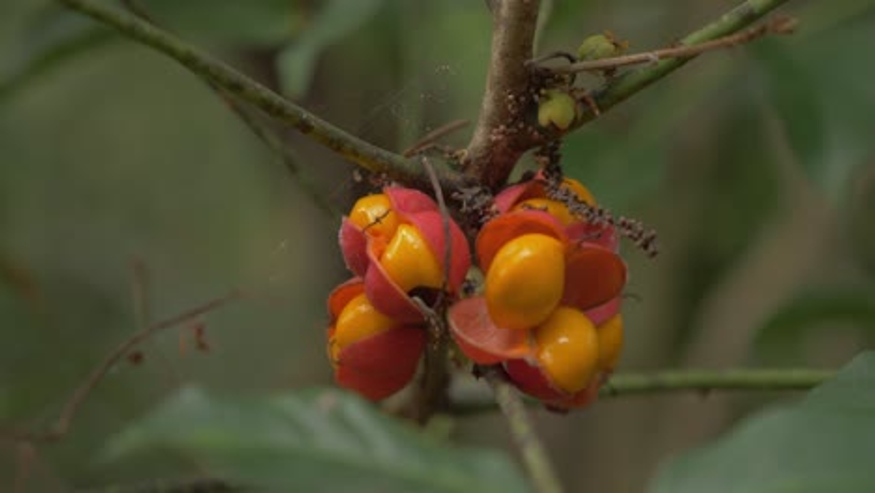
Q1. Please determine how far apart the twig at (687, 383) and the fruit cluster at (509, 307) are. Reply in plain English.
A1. Best guess: 5.0 cm.

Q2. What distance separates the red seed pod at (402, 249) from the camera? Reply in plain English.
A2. That's 19.2 cm.

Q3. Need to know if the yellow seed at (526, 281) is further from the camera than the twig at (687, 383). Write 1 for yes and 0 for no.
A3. 0

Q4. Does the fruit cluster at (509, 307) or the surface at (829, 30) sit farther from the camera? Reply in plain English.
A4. It's the surface at (829, 30).

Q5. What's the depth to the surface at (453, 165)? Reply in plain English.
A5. Around 20.2 cm.

